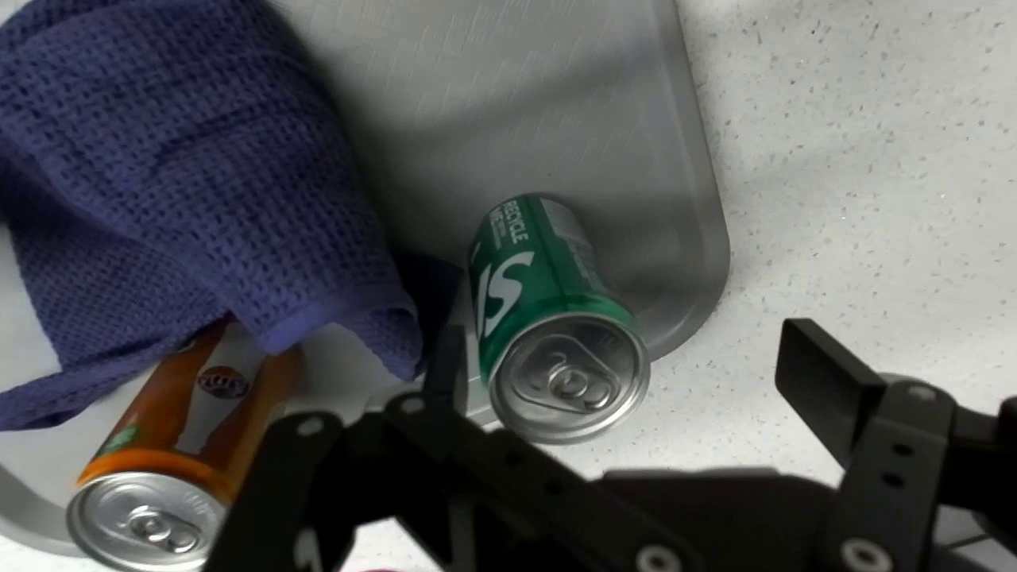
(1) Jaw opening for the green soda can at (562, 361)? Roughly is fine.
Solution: roughly 5 cm
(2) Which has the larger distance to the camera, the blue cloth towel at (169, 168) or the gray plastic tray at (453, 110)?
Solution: The gray plastic tray is the more distant one.
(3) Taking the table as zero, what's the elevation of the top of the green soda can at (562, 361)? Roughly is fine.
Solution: It reaches 10 cm.
